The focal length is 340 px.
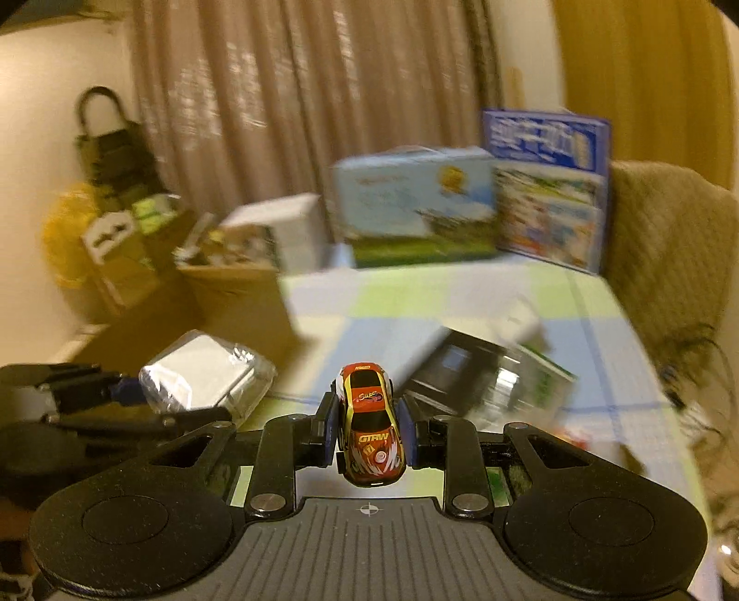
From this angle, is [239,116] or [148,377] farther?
[239,116]

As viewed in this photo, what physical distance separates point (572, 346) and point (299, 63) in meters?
1.500

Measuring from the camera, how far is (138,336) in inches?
17.47

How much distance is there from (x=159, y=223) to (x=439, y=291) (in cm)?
133.3

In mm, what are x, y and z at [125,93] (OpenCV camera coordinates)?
(-1461, -1364, 1359)

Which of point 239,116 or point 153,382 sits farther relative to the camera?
point 239,116

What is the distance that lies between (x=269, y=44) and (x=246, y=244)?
1.235 meters

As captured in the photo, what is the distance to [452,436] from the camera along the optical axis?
0.084m

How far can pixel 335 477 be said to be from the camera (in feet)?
1.042

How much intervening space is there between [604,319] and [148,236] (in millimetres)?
1359

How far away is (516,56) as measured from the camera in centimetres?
69.3

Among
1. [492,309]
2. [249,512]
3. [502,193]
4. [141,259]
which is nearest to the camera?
[249,512]

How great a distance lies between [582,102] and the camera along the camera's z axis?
0.478 metres

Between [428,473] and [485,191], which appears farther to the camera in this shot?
[485,191]

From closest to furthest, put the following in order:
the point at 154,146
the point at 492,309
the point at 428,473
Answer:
the point at 428,473
the point at 492,309
the point at 154,146

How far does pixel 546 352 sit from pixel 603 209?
0.280m

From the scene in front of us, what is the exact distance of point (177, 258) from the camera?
1132mm

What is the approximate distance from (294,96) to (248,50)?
1.271 ft

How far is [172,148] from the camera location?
5.161ft

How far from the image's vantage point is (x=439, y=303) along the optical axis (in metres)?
0.543

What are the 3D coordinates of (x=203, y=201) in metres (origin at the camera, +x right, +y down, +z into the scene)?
(-0.918, -0.660, 1.707)

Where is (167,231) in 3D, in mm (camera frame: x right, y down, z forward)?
(-789, -346, 1173)

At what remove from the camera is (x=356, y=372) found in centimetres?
14.9
